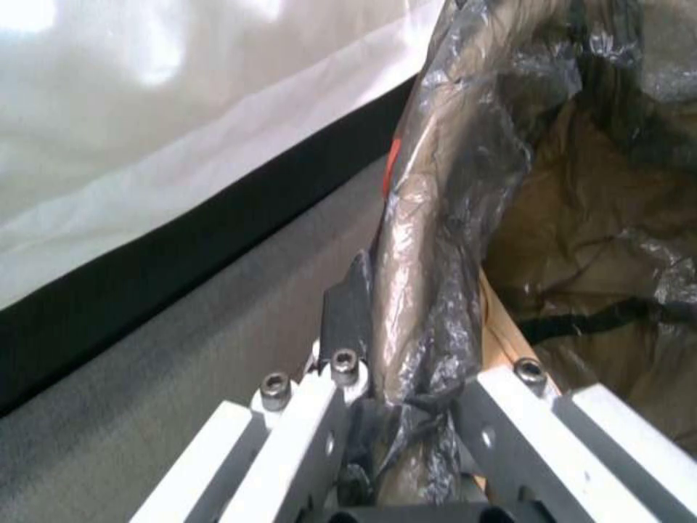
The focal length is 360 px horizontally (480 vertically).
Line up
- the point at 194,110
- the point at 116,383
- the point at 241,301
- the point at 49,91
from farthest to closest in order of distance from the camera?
the point at 241,301
the point at 116,383
the point at 194,110
the point at 49,91

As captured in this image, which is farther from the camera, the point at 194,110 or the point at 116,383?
the point at 116,383

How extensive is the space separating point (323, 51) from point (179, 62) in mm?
70

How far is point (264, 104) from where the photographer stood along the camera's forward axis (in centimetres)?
16.2

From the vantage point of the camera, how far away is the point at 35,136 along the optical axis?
0.102 meters

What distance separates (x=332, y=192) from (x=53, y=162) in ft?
0.979

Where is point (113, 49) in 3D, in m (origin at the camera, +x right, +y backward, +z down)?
(-0.070, -0.106, -0.049)

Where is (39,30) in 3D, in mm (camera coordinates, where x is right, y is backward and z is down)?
(-79, -92, -46)

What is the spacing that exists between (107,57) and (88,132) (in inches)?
0.77

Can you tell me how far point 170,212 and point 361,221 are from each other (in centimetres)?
26.8

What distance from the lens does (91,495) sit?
25.4 cm

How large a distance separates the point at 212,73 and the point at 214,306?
192mm

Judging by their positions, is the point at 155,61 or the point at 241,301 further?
the point at 241,301

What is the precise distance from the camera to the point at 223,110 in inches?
5.81

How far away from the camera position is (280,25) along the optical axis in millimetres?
145

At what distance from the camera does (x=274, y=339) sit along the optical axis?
1.174 ft

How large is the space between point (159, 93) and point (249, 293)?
0.206 metres

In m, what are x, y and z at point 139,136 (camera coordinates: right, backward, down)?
(-0.074, -0.127, -0.034)

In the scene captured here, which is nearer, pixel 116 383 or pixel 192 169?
pixel 192 169

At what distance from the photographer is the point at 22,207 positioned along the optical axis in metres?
0.112

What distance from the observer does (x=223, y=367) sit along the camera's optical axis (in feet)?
1.018

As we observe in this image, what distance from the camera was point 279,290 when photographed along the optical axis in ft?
1.101

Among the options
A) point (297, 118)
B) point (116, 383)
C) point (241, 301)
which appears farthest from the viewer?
point (241, 301)
